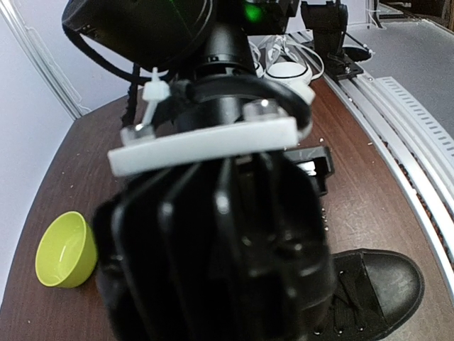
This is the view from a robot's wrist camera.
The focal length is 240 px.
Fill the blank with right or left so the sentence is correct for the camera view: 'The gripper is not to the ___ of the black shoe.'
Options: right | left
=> right
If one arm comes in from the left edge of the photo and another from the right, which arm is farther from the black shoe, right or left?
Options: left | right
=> left
